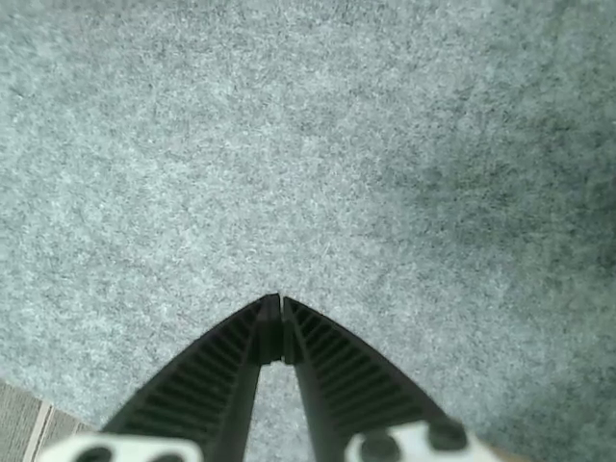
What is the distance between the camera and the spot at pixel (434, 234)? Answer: about 0.205 m
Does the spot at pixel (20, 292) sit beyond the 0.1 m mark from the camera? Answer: yes
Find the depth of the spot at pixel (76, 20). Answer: about 0.218 m
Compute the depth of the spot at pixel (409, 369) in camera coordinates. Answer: about 0.213 m
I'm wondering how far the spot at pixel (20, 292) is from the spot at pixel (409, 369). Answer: about 0.214 m
